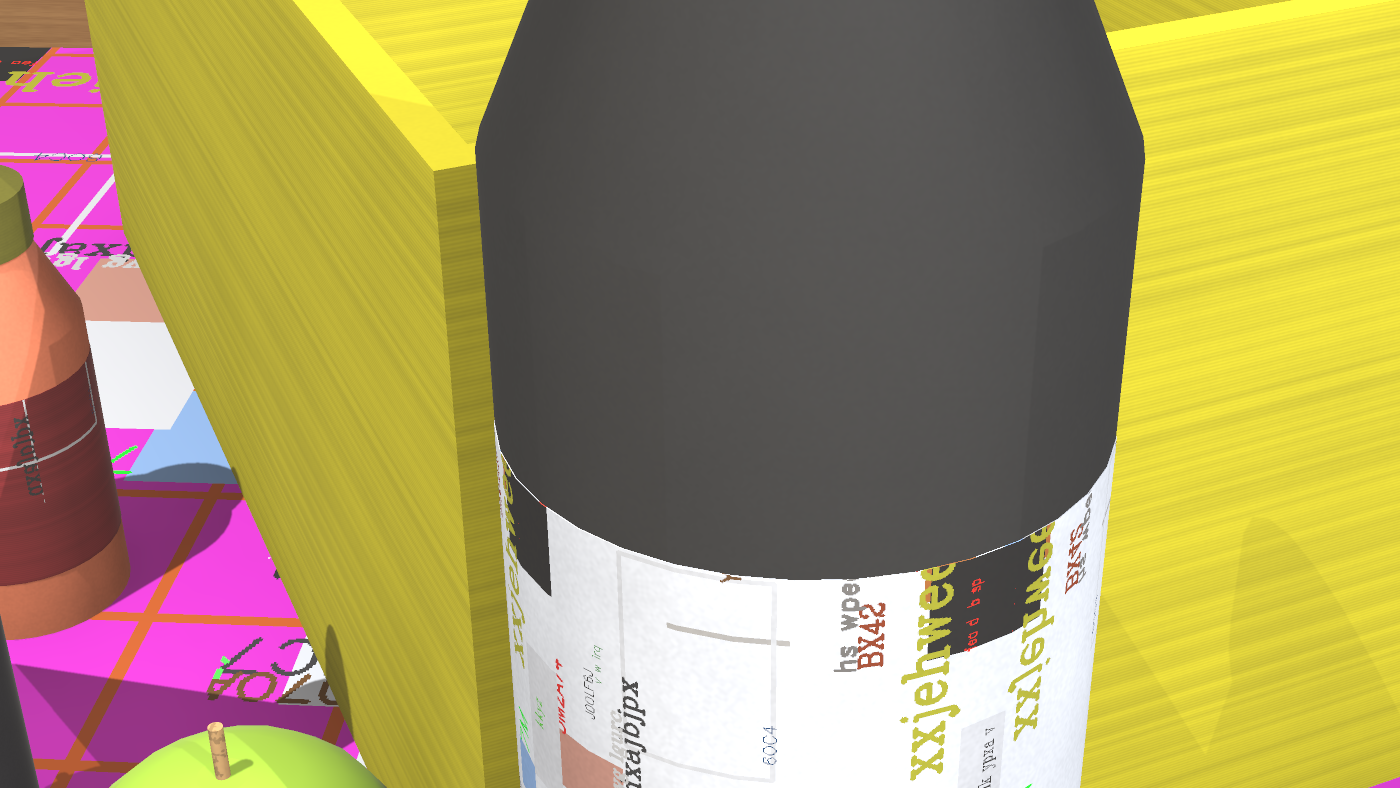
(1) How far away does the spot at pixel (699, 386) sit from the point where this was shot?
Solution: 20.7 cm.
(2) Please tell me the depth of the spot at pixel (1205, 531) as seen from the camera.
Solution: 35.5 cm.
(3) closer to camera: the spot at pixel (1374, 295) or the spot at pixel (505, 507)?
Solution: The spot at pixel (505, 507).
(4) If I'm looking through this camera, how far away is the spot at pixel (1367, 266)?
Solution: 34.2 cm.
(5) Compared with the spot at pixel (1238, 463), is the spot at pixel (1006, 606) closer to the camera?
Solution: Yes.
